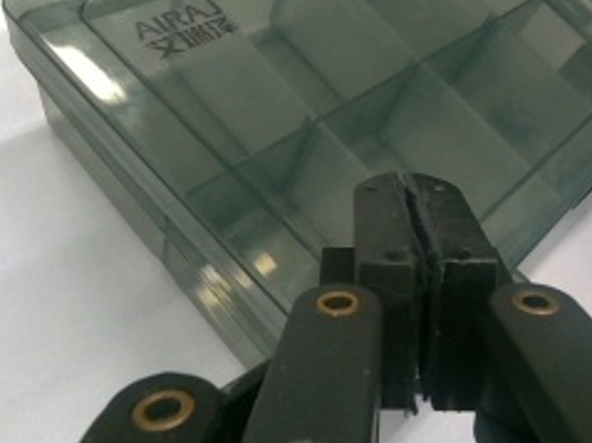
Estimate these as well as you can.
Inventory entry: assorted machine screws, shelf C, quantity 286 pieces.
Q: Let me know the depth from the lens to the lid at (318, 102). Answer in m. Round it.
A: 0.16
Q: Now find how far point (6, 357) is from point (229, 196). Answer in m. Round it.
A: 0.07
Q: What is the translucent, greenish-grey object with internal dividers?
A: It is a plastic compartment storage box.
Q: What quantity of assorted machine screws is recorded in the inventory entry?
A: The recorded quantity is 286 pieces.
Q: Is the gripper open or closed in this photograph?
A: The gripper is closed.
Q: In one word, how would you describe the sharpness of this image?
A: Soft
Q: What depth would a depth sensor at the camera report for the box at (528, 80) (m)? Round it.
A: 0.19
